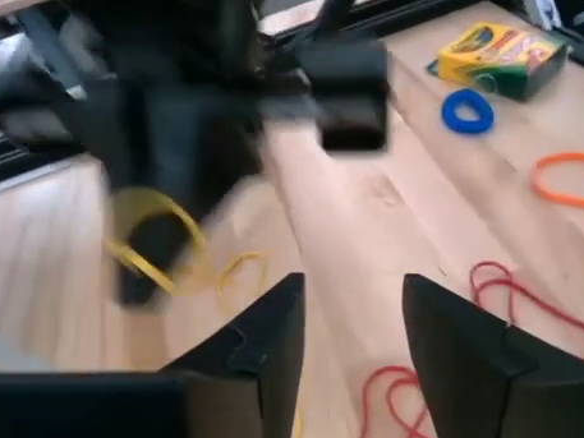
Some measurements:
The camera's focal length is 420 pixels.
Q: Pixel x=281, y=138 or pixel x=207, y=52, which one's closer?
A: pixel x=207, y=52
Q: Pixel x=524, y=18 or pixel x=201, y=215, which one's closer?
A: pixel x=201, y=215
Q: Pixel x=574, y=110 or pixel x=358, y=363, which one's closer?
A: pixel x=358, y=363
